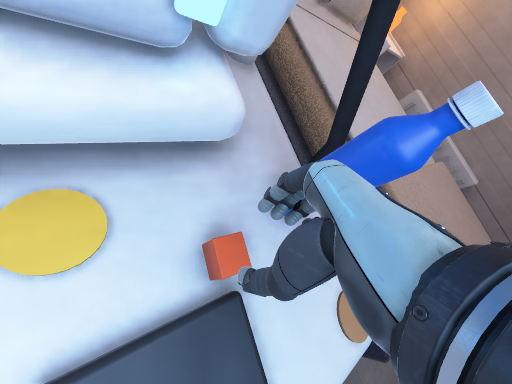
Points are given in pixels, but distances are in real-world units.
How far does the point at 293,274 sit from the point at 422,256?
0.184 feet

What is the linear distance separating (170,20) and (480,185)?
2.907m

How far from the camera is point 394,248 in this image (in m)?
0.067

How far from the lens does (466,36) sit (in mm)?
1897

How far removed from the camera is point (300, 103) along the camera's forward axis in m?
1.254

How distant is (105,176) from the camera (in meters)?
0.230

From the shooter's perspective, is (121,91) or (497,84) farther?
(497,84)

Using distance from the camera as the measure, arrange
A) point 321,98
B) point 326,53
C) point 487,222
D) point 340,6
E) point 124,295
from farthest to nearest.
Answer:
point 487,222, point 340,6, point 326,53, point 321,98, point 124,295

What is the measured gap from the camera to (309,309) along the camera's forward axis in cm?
30.5

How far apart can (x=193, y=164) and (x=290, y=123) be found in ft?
3.904

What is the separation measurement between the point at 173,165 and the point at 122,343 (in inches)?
7.80

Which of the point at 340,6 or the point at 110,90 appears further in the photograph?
the point at 340,6

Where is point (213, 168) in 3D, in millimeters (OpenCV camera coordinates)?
(-65, -36, 310)

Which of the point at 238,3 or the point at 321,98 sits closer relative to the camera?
the point at 238,3

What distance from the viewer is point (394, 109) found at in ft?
5.660

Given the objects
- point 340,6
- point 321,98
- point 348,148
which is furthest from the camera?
point 340,6

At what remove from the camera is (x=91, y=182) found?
0.221m

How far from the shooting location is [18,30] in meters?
0.147

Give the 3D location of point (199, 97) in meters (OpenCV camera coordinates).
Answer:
(-0.061, -0.103, 0.220)

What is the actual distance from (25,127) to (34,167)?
68 millimetres

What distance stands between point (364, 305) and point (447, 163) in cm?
271.1

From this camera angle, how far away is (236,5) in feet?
0.675

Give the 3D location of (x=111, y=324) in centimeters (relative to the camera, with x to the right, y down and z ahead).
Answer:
(-13.4, 12.3, 18.8)
